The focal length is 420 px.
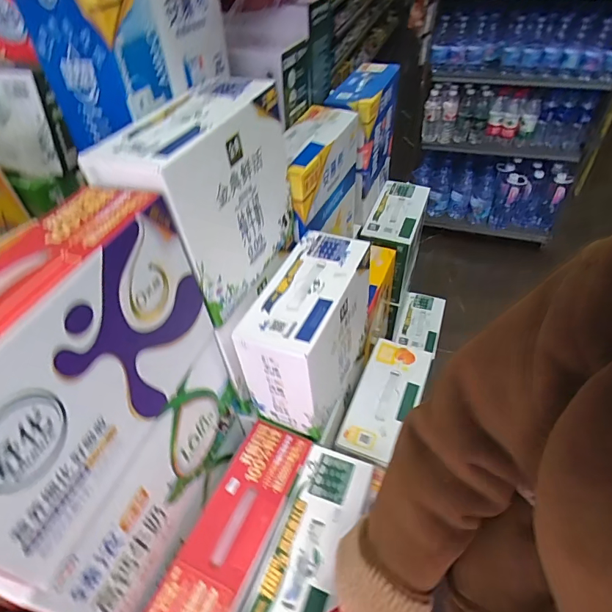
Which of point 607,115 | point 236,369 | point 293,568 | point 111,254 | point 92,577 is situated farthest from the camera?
point 607,115

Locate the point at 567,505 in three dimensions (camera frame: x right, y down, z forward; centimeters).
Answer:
(15.3, 11.7, 24.7)

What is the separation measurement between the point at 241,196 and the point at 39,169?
0.632m

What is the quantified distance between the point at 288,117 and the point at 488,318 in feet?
4.726

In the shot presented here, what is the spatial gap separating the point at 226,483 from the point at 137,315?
1.140 feet

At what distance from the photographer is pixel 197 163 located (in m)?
0.467

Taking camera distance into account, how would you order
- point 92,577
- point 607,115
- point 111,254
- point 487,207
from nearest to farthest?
1. point 111,254
2. point 92,577
3. point 607,115
4. point 487,207

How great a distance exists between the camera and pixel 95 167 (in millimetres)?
462

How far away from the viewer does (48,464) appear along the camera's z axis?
36.7 cm

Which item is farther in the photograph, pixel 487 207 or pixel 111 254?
pixel 487 207

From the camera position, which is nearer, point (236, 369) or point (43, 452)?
point (43, 452)

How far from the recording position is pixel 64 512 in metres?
0.389

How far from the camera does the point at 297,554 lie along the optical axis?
1.923 ft

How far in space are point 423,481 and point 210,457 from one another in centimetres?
35.8

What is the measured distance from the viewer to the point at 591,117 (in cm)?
152.4

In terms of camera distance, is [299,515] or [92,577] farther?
[299,515]

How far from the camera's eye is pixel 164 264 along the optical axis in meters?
0.468

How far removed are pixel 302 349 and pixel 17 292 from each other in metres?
0.325

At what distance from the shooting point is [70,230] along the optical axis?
417 mm

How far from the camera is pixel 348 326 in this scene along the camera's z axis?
71.2 centimetres

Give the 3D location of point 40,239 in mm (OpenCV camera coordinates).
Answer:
(-256, -64, 407)

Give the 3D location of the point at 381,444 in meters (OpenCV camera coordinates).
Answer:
(0.129, 0.238, 0.726)

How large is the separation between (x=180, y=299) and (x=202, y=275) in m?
0.044
